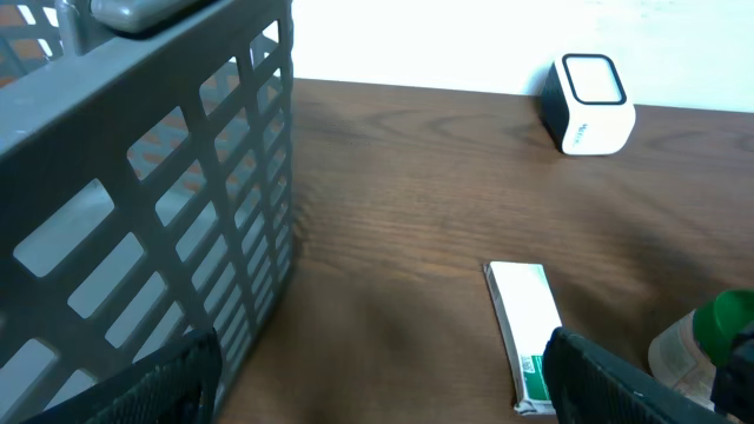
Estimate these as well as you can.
1. Say how far the tool tip is from the green lid. Answer in centimeters. Just the number.
28.6
